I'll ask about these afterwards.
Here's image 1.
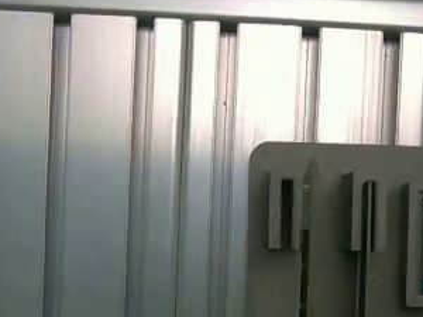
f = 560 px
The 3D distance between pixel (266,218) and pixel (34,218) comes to eleven centimetres.
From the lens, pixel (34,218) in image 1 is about twenty-seven centimetres away.
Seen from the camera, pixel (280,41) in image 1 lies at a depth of twenty-eight centimetres.
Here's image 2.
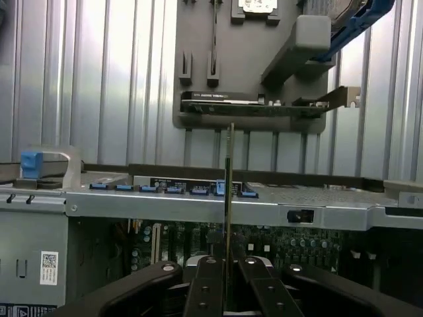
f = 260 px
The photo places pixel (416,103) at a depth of thirty-six centimetres.
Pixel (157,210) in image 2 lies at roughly nineteen centimetres from the camera.
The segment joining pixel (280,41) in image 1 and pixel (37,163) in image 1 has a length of thirteen centimetres.
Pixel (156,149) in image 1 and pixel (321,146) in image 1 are eight centimetres apart.
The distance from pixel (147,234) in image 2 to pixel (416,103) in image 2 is forty-one centimetres.
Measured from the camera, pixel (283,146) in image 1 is twenty-six centimetres away.
